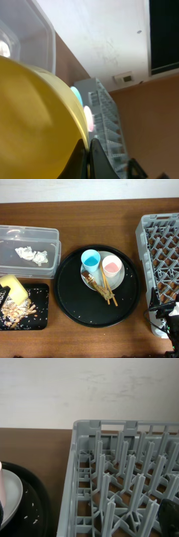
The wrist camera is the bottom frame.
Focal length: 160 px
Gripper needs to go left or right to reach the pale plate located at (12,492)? Left.
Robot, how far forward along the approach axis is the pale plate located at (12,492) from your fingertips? 18.3 centimeters.
